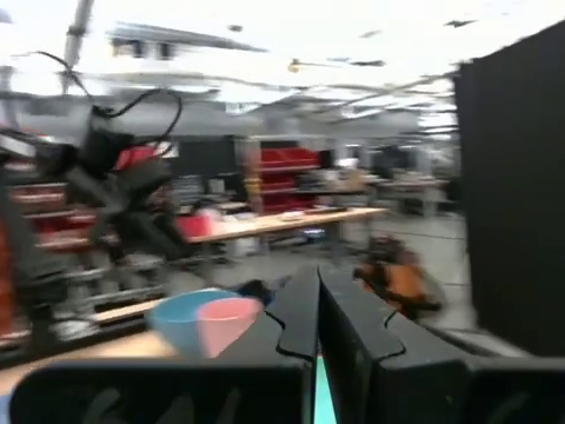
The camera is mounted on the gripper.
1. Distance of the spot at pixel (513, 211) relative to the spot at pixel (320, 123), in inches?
about 151.1 in
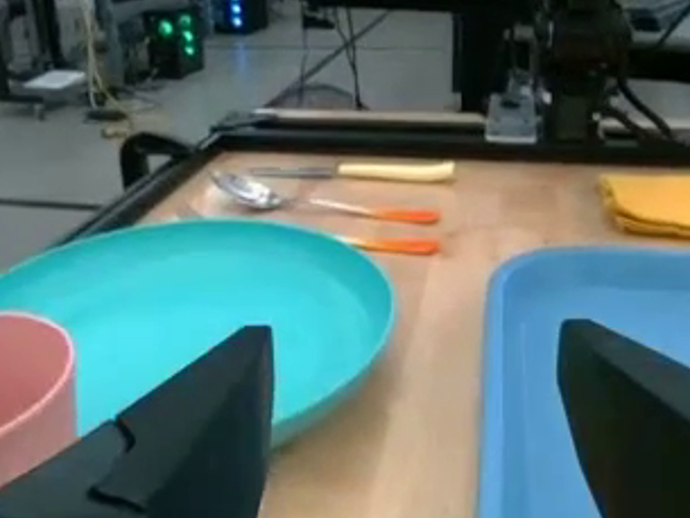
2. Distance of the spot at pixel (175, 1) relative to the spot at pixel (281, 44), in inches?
about 38.5 in
